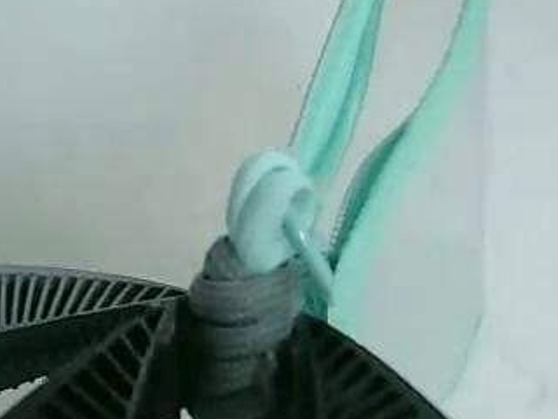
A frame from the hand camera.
1. camera to pixel (417, 23) distance pls
Roughly is fine. Answer in a sentence.
Its depth is about 0.44 m.
2. What is the distance between the camera and pixel (32, 348)? Roughly is fine. Answer in a sentence.
Its depth is about 0.18 m.
3. distance from camera to pixel (546, 194)? Roughly is fine. Tell me briefly.
Maybe 0.39 m.
